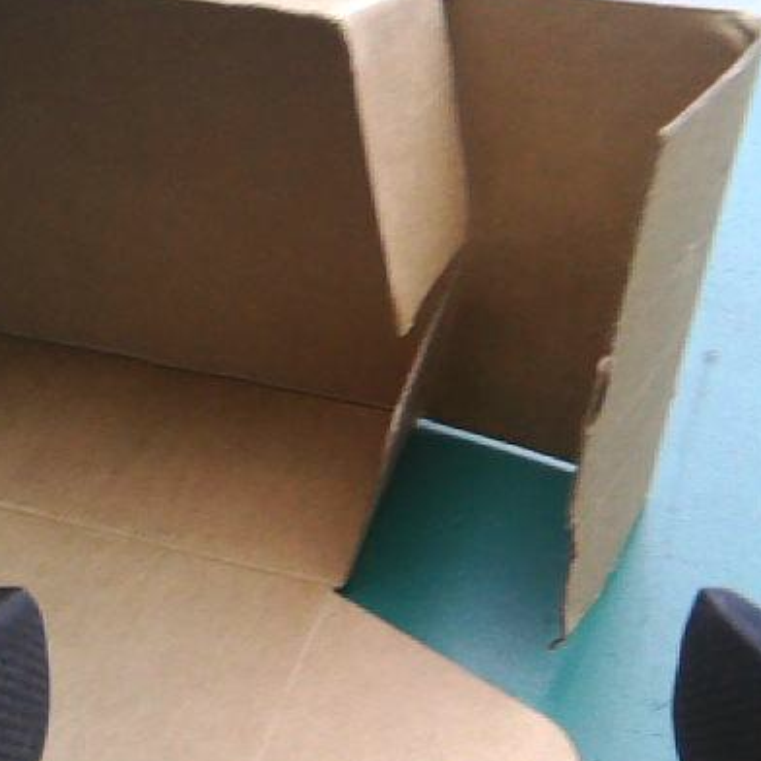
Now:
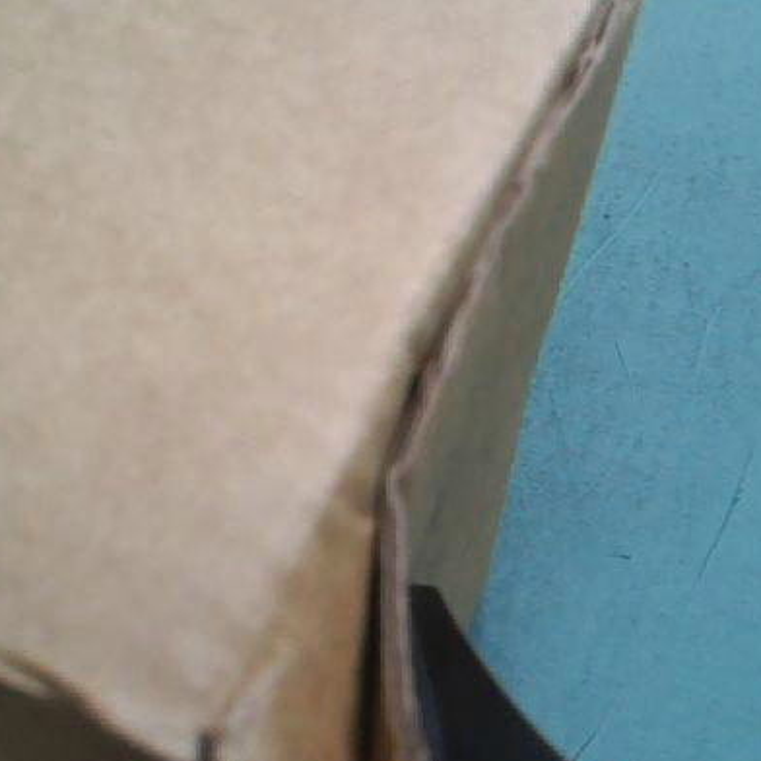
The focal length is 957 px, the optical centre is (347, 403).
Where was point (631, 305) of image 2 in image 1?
hidden
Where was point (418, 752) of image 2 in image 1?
on the gripper
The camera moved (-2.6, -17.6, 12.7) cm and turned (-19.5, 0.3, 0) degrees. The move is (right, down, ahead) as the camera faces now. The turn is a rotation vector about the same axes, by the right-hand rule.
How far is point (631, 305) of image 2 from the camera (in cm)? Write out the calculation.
Match in image 1: hidden, so can't triangulate
Depth by eye ≈ 31.4 cm
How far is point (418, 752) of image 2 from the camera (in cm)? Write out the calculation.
Match in image 1: it moves with the camera, so can't triangulate
Depth by eye ≈ 8.2 cm
